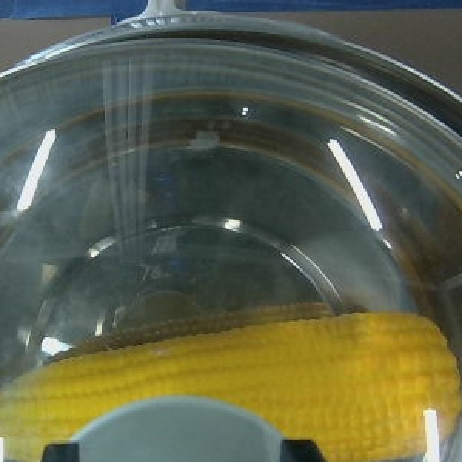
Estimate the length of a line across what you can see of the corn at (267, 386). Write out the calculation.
Physical span ≈ 15.7 cm
Edges: (5, 386), (459, 386)
Apparent span = 459 - 5 = 454 px
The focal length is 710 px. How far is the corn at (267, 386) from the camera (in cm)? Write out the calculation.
Distance from the camera = focal length · physical span / apparent span = 710 · 15.7 / 454 = 24.6 cm
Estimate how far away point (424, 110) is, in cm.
19.9
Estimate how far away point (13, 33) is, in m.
0.328
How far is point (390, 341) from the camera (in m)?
0.232
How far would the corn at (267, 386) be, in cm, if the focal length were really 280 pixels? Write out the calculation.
Distance from the camera = focal length · physical span / apparent span = 280 · 15.7 / 454 = 9.7 cm
